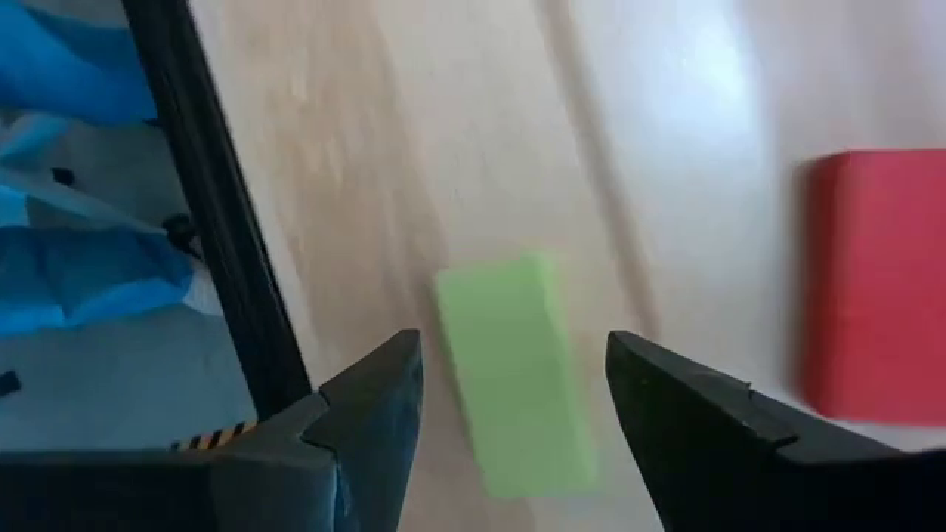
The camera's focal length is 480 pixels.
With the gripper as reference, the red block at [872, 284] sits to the right.
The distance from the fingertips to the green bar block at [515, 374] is 1.9 cm.
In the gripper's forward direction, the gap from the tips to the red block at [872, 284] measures 0.6 cm.
